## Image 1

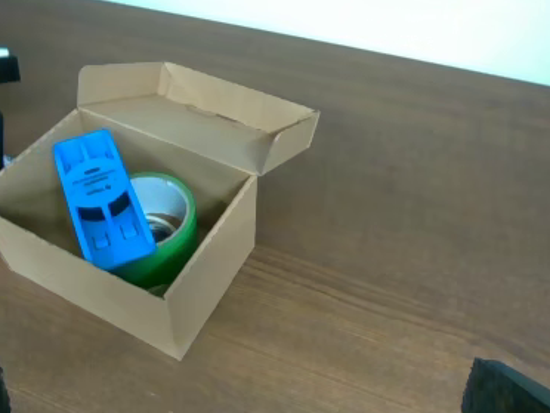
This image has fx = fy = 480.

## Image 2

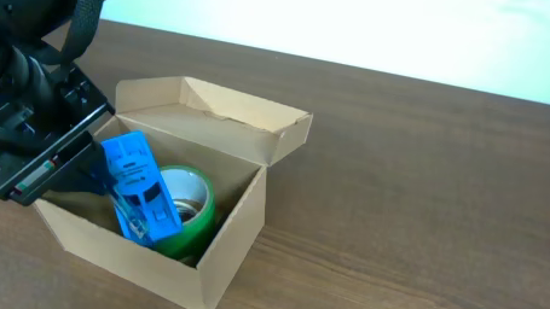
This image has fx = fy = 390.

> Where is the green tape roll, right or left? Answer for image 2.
Left.
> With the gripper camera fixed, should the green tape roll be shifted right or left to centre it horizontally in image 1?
Right.
